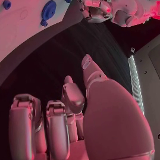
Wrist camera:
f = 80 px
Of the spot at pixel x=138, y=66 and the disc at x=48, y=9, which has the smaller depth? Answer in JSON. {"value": "disc at x=48, y=9"}
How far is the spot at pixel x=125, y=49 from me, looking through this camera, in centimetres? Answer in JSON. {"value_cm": 241.4}
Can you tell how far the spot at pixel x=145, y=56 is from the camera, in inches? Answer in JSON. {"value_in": 73.2}
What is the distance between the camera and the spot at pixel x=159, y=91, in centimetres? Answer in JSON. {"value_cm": 101.8}
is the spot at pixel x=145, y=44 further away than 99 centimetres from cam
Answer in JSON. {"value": true}
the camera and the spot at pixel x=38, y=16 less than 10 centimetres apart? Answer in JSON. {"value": false}
